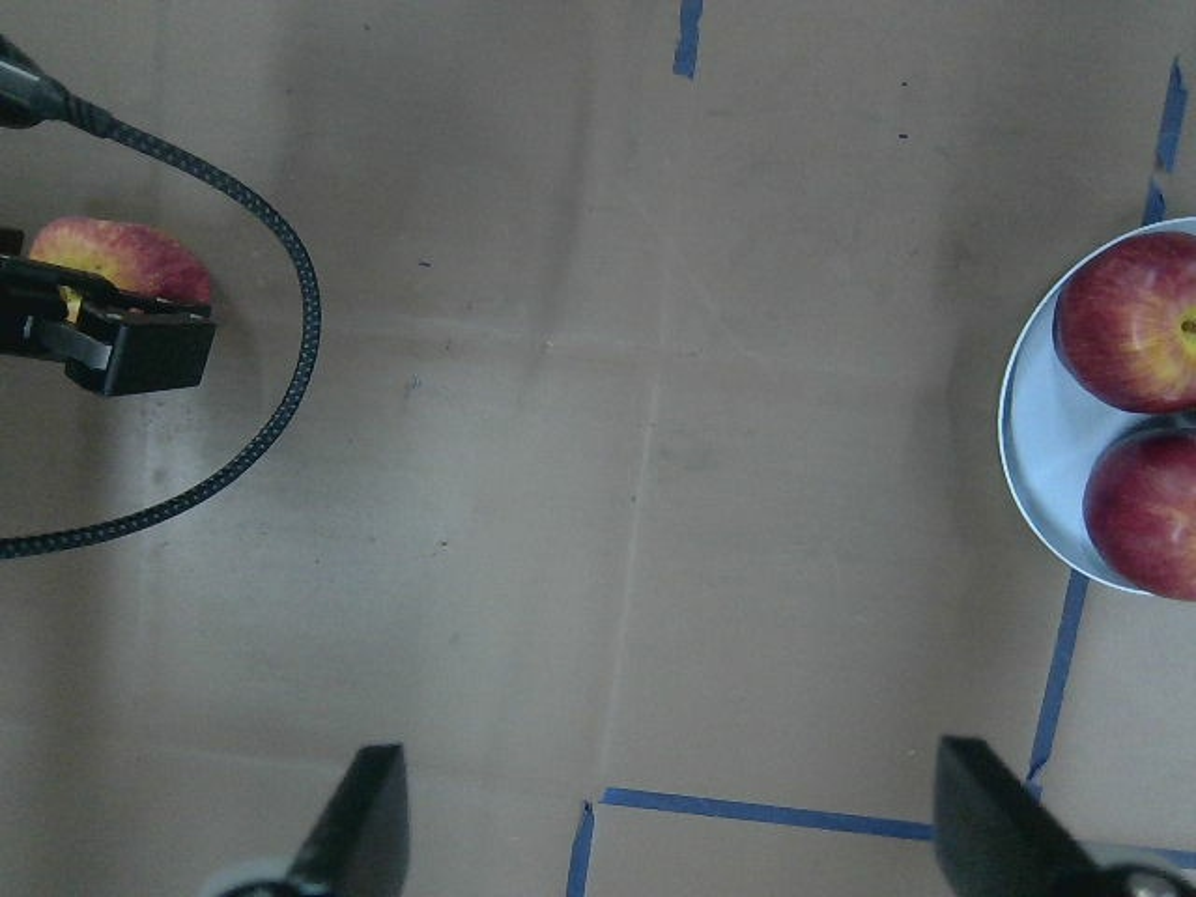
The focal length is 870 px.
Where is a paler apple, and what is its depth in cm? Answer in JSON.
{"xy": [1127, 307], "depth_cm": 35.7}
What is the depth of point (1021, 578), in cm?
44.6
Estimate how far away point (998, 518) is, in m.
0.441
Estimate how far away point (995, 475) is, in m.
0.438
